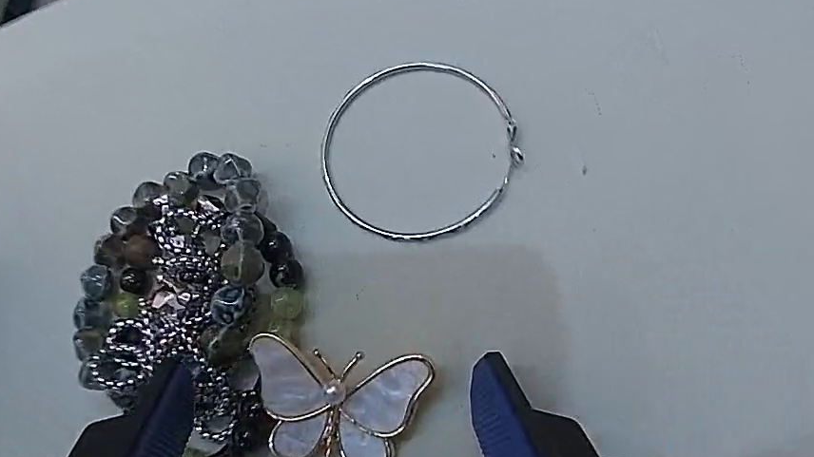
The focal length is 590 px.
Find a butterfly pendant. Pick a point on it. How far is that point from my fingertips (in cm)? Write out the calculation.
Where the fingertips would meet: at (333, 380), depth: about 12.9 cm
Butterfly pendant: at (319, 413), depth: about 12.9 cm
Forward = object depth - fingertip depth = 12.9 - 12.9 = 0.0 cm
Right of the fingertips: about -0.3 cm
Down from the fingertips: about 0.8 cm
Straight-line distance = sqrt(forward^2 + right^2 + down^2) = sqrt(0.0^2 + (-0.3)^2 + 0.8^2) = 0.9 cm
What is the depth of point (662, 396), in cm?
11.2
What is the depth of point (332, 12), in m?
0.177
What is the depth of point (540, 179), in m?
0.140
